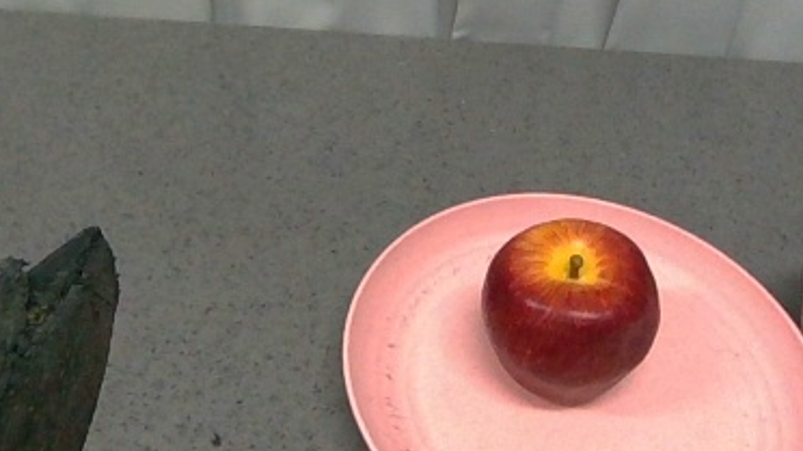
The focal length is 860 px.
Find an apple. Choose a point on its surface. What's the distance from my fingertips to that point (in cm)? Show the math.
Where the fingertips would meet: at (472, 255), depth: about 10.2 cm
Apple: at (570, 301), depth: about 37.3 cm
Forward = object depth - fingertip depth = 37.3 - 10.2 = 27.1 cm
Right of the fingertips: about 7.0 cm
Down from the fingertips: about 6.9 cm
Distance = sqrt(forward^2 + right^2 + down^2) = sqrt(27.1^2 + 7.0^2 + 6.9^2) = 28.8 cm
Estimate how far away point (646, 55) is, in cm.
70.6
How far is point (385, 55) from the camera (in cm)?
68.3
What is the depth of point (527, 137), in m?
0.599
